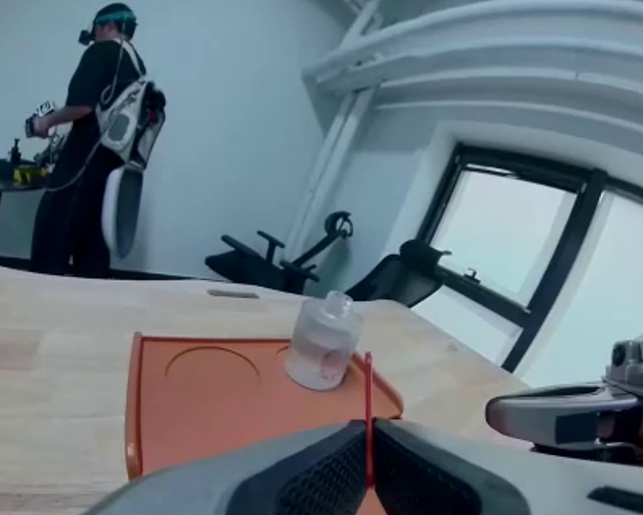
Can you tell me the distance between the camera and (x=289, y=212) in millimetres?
2209

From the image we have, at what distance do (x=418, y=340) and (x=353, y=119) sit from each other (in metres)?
1.67

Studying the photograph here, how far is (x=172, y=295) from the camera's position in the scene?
1.432ft

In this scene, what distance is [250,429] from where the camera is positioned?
152mm

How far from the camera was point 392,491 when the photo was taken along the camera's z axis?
0.07 m

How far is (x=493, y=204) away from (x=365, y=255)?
34.69 inches

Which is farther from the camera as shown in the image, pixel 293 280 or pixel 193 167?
pixel 193 167

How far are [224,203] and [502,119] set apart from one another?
1.93 m

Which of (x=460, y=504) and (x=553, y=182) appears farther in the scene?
(x=553, y=182)

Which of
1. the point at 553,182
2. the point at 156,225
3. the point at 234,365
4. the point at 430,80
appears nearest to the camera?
the point at 234,365

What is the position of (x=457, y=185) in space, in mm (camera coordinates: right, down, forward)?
(899, -519, 1507)

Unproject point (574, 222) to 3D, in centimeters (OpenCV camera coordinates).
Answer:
(121.8, -23.2, 84.7)

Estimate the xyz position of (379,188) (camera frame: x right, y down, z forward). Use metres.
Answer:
(0.388, -0.480, 1.649)

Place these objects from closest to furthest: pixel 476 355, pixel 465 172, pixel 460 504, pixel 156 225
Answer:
pixel 460 504 < pixel 476 355 < pixel 465 172 < pixel 156 225

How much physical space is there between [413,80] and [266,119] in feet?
3.61

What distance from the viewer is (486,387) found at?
1.498ft

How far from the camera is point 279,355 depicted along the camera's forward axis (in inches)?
10.14

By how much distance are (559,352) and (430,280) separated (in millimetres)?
806

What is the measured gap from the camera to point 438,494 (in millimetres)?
51

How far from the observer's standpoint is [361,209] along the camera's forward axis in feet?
5.72

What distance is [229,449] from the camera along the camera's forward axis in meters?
0.13

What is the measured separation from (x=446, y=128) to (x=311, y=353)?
1694 mm
